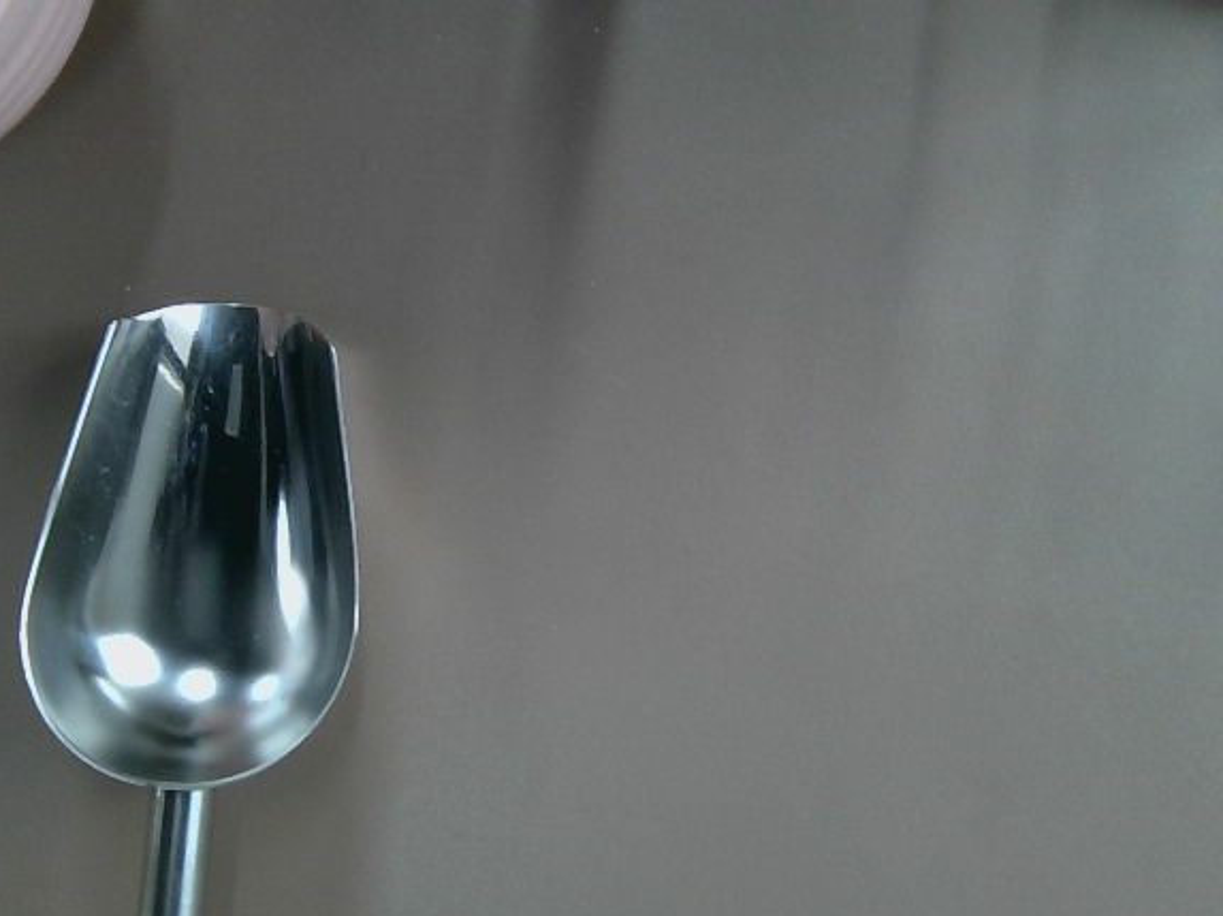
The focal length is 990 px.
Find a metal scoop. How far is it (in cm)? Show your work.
Pixel: (186, 635)
Edges: (22, 618), (329, 701)
Span in pixels = √((329 − 22)² + (701 − 618)²) = 318 px
True span ≈ 9.2 cm
Distance = focal length × true span ÷ span in pixels = 990 × 9.2 ÷ 318 = 28.6 cm
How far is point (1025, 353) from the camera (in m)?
0.324
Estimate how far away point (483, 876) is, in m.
0.334
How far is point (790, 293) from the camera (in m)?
0.321
